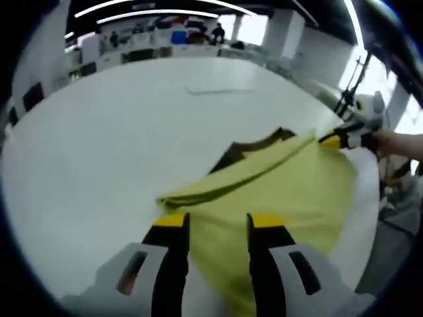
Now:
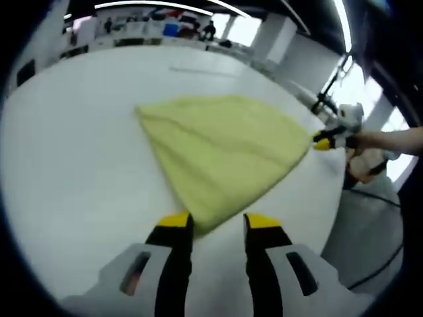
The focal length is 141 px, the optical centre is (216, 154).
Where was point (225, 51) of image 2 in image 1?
[238, 53]
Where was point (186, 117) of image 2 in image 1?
[229, 199]
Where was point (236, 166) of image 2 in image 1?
hidden
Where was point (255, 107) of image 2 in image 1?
[301, 145]
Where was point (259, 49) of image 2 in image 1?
[271, 47]
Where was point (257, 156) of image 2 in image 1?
[312, 231]
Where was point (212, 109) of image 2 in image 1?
[259, 169]
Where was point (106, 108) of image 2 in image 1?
[114, 184]
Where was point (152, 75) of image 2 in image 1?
[167, 109]
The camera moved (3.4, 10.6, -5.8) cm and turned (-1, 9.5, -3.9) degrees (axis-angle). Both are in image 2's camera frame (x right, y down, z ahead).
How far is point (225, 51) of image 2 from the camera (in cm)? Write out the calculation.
In image 1: (238, 53)
Lens distortion: too large to triangulate
Depth by eye ≈ 219.2 cm
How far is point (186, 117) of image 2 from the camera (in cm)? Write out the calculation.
In image 1: (229, 199)
Lens distortion: small
Corrected for the turn = (229, 199) rotated by (1, -9.5, 3.9) degrees = (203, 196)
Parallax in y = 196 − 117 = 79 px
Pixels from centre = 196 − 154 = 42 px
Depth = (focal length × move down − pixels from centre × move ahead) / parallax = (141 × 10.6 − 42 × (-5.8)) / 79 = (1494.6 − (-243.6)) / 79 = 1738.2 / 79 = 22.0 cm
